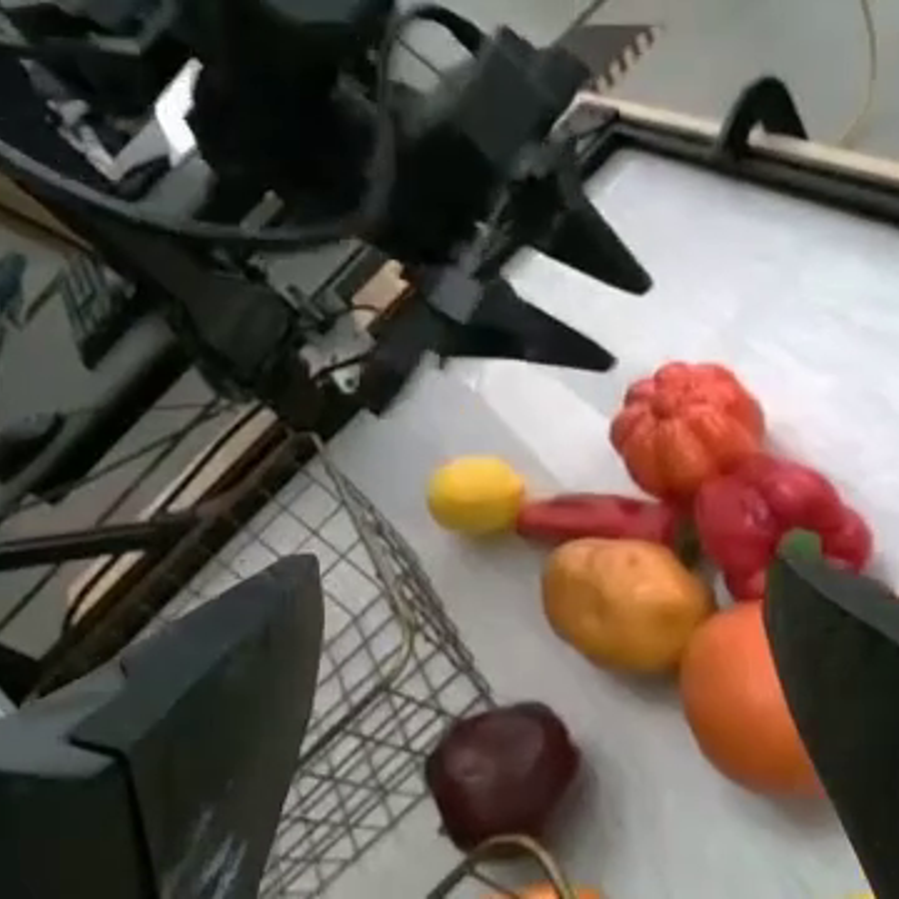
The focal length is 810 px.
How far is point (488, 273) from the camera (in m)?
0.349
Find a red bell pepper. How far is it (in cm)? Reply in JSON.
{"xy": [772, 498], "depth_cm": 36.6}
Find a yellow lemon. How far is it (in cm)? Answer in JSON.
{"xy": [473, 488], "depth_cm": 52.6}
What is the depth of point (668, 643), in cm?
38.4
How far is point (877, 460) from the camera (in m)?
0.415
